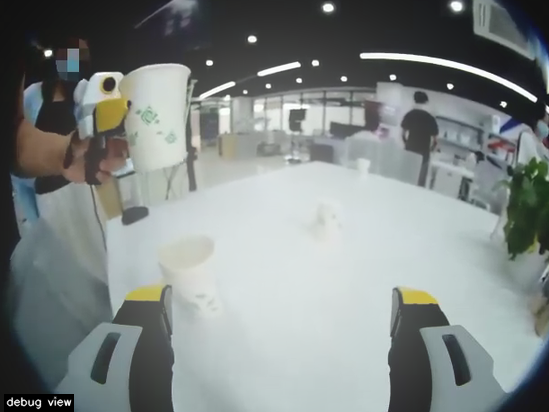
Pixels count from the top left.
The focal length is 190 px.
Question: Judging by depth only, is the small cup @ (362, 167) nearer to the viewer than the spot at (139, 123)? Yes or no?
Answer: No.

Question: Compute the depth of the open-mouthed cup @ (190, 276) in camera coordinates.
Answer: 6.7in.

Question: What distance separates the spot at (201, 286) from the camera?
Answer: 7.2in.

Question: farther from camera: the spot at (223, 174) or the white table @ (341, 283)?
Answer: The spot at (223, 174).

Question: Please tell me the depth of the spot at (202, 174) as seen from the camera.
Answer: 166.3in.

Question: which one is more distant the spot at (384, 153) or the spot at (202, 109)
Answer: The spot at (202, 109).

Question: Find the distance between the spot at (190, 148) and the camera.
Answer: 29.3in.

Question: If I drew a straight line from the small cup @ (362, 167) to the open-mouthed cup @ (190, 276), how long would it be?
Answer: 36.0in.

